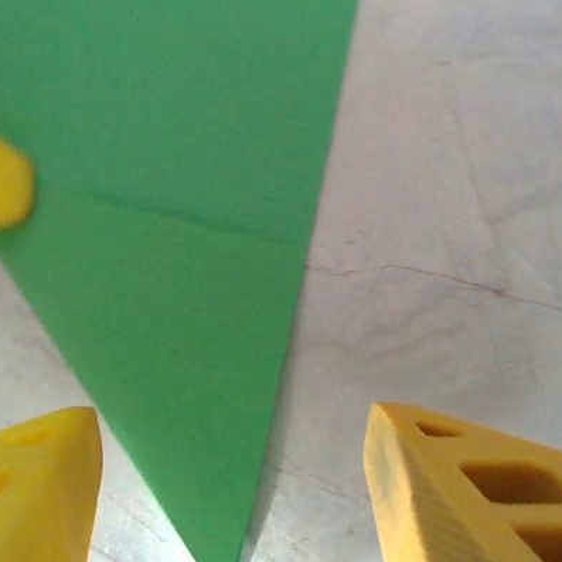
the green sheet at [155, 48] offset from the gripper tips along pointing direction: 10.9 cm
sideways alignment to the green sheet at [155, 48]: 2.3 cm left
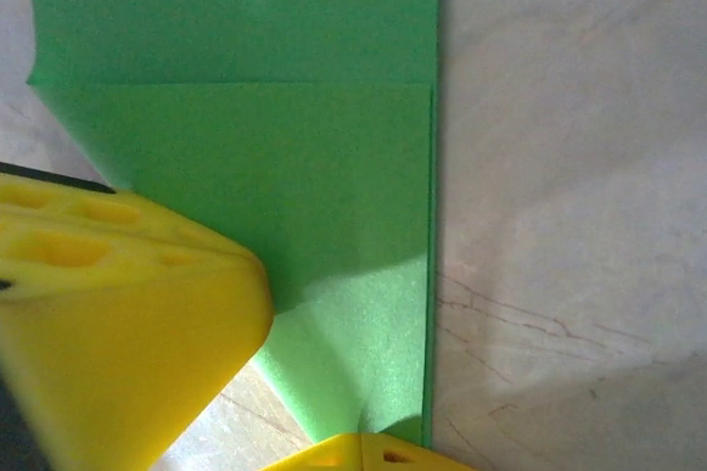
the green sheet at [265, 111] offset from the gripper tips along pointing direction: 1.0 cm
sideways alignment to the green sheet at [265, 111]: 1.6 cm left
